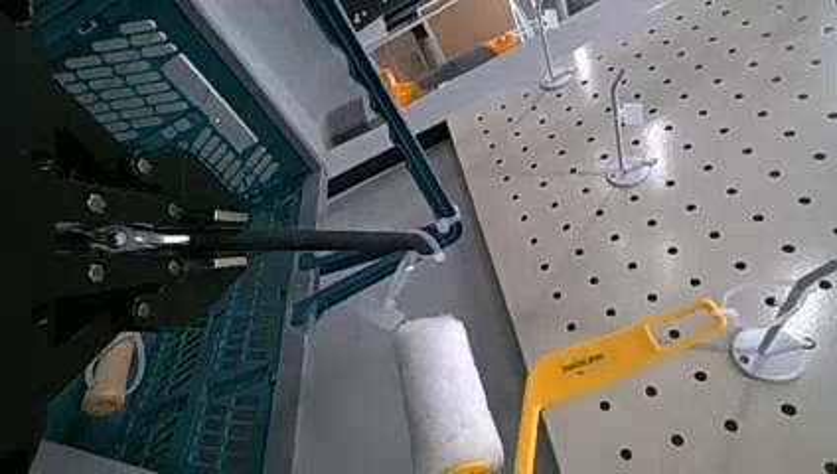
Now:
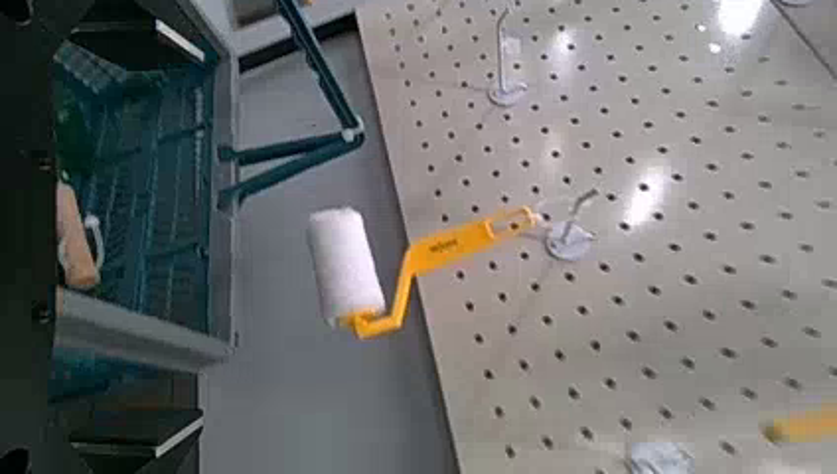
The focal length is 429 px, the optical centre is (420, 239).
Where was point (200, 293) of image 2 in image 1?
[261, 432]
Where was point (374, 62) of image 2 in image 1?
[467, 163]
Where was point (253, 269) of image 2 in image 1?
[339, 399]
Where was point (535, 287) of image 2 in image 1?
[732, 425]
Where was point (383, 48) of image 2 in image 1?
[478, 149]
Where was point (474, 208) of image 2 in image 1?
[610, 311]
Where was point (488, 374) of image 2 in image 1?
out of view
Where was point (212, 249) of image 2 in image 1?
[280, 373]
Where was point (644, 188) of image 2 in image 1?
out of view
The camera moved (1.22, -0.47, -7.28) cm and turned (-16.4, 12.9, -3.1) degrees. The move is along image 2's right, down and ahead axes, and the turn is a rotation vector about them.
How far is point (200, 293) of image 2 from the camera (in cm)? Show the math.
Match in image 1: (261, 432)
Lens distortion: small
With the camera's turn undone = (261, 432) rotated by (16.4, -12.9, 3.1) degrees = (150, 300)
Disparity in x = 150 − 200 = -50 px
Pixels from centre = 150 − 420 = -270 px
Depth = (focal length × move right − pixels from centre × move ahead) / disparity = (429 × 1.22 − (-270) × (-7.28)) / (-50) = (523.38 − 1965.6) / (-50) = -1442.22 / (-50) = 28.8 cm
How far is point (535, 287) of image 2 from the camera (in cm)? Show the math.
Match in image 1: (732, 425)
Lens distortion: small
With the camera's turn undone = (732, 425) rotated by (16.4, -12.9, 3.1) degrees = (581, 290)
Disparity in x = 581 − 535 = 46 px
Pixels from centre = 581 − 420 = 161 px
Depth = (focal length × move right − pixels from centre × move ahead) / disparity = (429 × 1.22 − 161 × (-7.28)) / 46 = (523.38 − (-1172.08)) / 46 = 1695.46 / 46 = 36.9 cm
